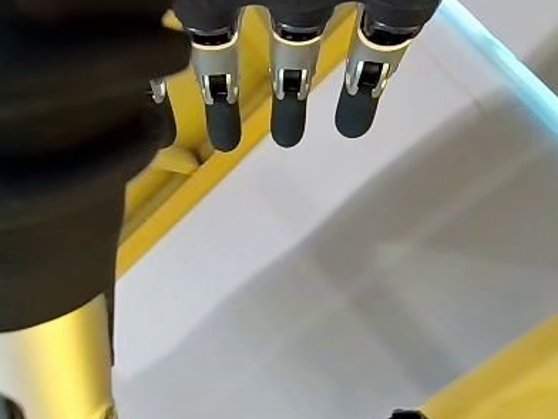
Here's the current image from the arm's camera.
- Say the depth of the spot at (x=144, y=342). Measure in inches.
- The depth is 28.8 inches.
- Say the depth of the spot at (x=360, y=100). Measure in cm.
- Maybe 16.0 centimeters.
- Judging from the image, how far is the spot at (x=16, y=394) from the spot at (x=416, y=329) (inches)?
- Just about 23.8 inches.
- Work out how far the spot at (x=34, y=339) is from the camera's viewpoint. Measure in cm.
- It's about 7.0 centimeters away.
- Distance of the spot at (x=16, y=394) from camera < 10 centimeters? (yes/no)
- yes
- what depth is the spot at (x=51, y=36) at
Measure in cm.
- It's 4.9 centimeters away.
